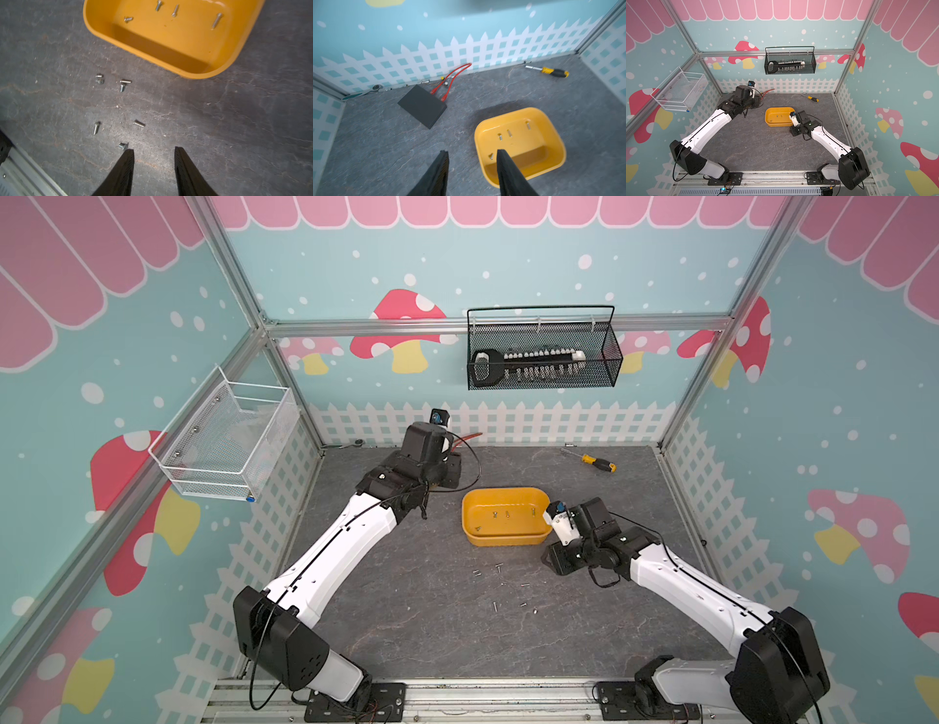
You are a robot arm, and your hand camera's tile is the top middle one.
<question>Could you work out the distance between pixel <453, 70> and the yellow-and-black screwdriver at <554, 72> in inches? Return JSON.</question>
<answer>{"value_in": 18.4}</answer>
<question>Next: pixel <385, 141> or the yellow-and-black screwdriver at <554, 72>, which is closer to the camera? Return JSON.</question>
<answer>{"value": "pixel <385, 141>"}</answer>
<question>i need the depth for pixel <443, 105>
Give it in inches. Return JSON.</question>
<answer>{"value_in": 16.1}</answer>
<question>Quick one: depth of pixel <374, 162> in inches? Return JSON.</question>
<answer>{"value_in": 13.4}</answer>
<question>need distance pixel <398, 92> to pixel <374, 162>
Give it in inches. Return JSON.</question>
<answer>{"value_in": 9.4}</answer>
